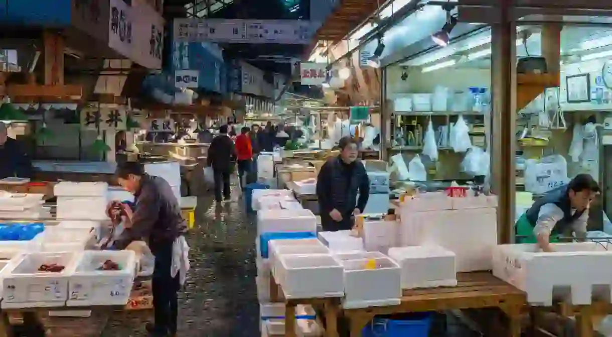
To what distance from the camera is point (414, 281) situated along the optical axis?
4.85 metres

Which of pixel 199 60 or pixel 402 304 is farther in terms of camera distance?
pixel 199 60

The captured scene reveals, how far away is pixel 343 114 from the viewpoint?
17.5 meters

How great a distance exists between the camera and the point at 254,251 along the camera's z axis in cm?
1097

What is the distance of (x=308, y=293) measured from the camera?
4383 millimetres

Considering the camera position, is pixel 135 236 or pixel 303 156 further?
pixel 303 156

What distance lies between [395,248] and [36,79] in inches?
205

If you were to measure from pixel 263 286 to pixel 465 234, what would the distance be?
73.9 inches

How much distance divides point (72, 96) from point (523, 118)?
5.72 metres

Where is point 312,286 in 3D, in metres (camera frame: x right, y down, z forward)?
(0.04, 0.77, 4.38)

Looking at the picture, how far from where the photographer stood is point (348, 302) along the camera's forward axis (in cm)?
446

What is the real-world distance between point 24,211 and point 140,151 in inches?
429

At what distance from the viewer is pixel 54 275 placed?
468cm

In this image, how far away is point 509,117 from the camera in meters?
6.79

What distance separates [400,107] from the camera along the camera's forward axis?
34.2 ft

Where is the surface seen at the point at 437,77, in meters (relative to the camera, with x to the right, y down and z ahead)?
(2.08, -1.44, 10.60)

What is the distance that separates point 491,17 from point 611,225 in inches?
121

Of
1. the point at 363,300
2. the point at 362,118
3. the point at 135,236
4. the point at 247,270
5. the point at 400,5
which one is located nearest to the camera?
the point at 363,300

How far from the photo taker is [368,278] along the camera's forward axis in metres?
4.44

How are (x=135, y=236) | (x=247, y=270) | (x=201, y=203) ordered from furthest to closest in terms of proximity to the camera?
(x=201, y=203) > (x=247, y=270) > (x=135, y=236)

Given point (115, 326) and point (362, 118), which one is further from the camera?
point (362, 118)

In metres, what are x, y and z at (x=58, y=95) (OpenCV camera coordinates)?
(-2.92, -0.86, 7.88)

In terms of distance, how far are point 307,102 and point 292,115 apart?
6.75m
